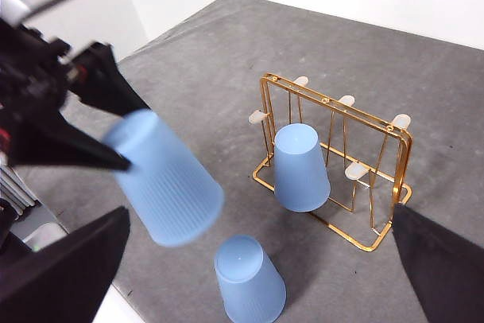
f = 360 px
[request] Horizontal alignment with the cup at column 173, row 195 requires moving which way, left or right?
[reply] left
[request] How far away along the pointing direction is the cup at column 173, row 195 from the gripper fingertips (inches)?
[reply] 5.6 inches
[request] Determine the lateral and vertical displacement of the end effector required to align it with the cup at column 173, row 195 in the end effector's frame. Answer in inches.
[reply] 2.7 inches to the left, 3.1 inches down
